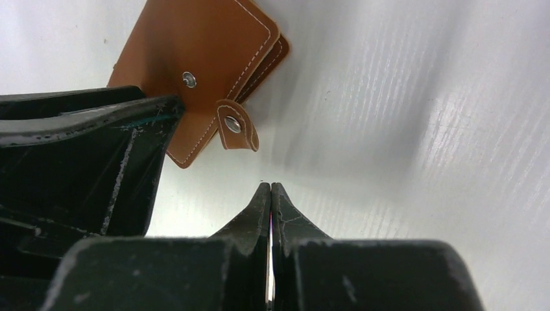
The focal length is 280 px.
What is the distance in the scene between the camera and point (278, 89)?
0.480 feet

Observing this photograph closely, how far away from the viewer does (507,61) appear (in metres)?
0.107

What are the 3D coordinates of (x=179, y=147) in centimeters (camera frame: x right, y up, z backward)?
(-5.7, 0.6, -17.0)

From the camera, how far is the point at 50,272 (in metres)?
0.090

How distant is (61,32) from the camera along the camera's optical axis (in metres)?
0.194

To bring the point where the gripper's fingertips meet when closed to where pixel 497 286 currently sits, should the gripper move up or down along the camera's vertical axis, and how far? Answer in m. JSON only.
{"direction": "down", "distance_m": 0.047}

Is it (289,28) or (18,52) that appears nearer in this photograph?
(289,28)

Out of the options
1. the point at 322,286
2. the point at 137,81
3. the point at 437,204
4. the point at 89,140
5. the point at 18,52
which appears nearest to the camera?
the point at 322,286

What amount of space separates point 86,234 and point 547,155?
179 millimetres

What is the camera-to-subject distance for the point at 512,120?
11.2 cm

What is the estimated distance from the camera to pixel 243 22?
0.126m

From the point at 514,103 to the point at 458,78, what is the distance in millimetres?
23

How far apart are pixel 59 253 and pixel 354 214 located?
13.0 cm

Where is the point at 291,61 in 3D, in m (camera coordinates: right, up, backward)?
(0.009, 0.047, -0.139)

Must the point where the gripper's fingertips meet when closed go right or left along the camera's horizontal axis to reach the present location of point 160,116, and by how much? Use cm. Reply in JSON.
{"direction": "left", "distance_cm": 5.5}

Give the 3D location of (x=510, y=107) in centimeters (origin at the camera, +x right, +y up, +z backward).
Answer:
(9.5, 2.0, -11.1)

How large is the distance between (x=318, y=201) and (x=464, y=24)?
0.341 ft

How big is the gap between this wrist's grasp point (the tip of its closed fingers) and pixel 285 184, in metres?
0.016

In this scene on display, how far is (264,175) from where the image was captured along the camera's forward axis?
166 mm

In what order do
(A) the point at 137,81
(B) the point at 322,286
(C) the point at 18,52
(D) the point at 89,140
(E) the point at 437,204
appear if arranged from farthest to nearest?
(C) the point at 18,52
(A) the point at 137,81
(E) the point at 437,204
(D) the point at 89,140
(B) the point at 322,286

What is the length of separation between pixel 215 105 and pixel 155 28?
0.175ft

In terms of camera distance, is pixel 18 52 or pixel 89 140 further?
pixel 18 52

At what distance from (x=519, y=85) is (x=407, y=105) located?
4.0 centimetres

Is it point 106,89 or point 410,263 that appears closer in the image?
point 410,263

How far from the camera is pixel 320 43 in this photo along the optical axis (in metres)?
0.131

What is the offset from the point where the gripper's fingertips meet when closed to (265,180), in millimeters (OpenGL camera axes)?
(-3, 2, -18)

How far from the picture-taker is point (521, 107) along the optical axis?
110mm
